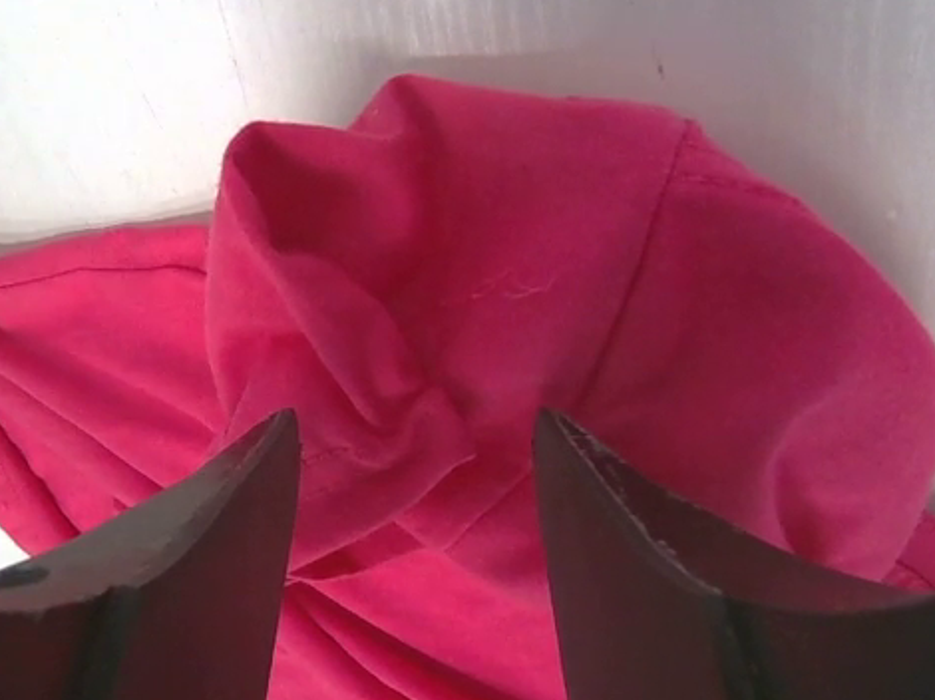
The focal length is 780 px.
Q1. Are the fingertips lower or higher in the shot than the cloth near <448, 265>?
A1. lower

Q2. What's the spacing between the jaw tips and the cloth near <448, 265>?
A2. 3.2 centimetres

